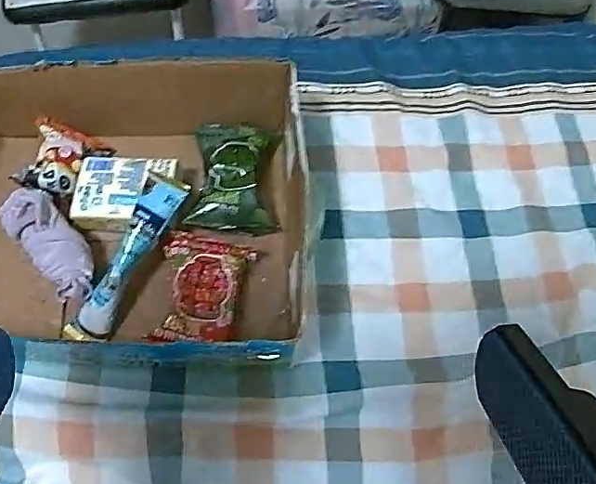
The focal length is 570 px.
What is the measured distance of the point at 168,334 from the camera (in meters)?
0.444

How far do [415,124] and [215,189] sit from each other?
225mm

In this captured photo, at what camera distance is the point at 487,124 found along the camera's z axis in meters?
0.578

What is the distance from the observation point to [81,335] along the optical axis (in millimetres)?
468

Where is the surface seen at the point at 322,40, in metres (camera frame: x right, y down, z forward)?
(0.031, -0.232, 0.635)

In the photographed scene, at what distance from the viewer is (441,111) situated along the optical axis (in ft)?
1.915

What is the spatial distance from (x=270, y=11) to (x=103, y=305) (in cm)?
90.9

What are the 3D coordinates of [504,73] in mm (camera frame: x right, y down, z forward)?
(240, -184, 607)

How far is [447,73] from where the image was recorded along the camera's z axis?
60.6 centimetres

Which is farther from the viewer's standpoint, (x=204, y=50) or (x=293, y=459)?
(x=204, y=50)

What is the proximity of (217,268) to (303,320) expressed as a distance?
0.387ft

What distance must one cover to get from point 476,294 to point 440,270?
0.134 feet

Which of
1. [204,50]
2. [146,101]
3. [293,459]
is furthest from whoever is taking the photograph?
[204,50]

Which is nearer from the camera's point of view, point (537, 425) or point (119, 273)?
point (537, 425)

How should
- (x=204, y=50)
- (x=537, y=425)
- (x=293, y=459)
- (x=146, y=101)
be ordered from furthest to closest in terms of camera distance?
1. (x=204, y=50)
2. (x=146, y=101)
3. (x=293, y=459)
4. (x=537, y=425)

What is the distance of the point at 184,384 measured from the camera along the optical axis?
17.79 inches

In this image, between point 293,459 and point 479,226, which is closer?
point 293,459

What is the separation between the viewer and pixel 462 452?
1.471ft

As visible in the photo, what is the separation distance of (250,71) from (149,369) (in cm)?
27.0

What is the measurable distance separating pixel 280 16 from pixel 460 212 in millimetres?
817

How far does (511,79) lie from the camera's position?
60.4cm

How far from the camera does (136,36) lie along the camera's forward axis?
1521 millimetres

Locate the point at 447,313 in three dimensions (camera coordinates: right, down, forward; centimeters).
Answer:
(13.3, 6.5, 49.7)
